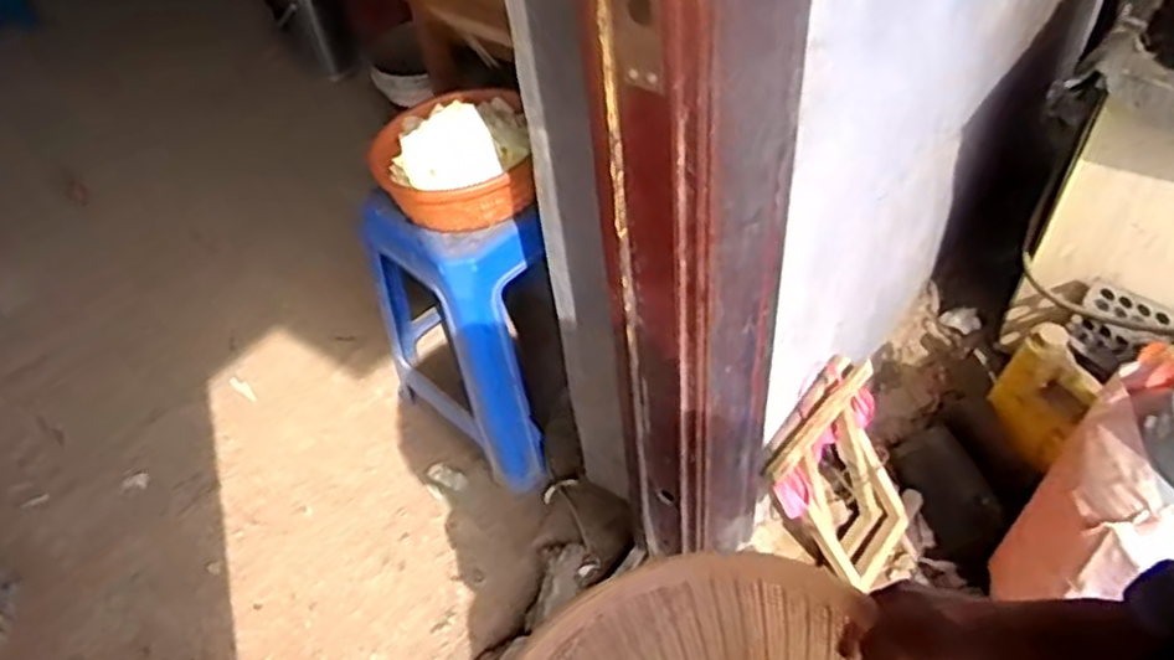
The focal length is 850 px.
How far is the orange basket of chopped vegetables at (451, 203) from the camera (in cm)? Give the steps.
Edge pixels: (367, 164), (533, 165)
Actual size: about 25.0 cm
Apparent size = sqrt((533 - 367)^2 + (165 - 164)^2) = 166 px
Distance = focal length * actual size / apparent size = 850 * 25.0 / 166 = 128.0 cm
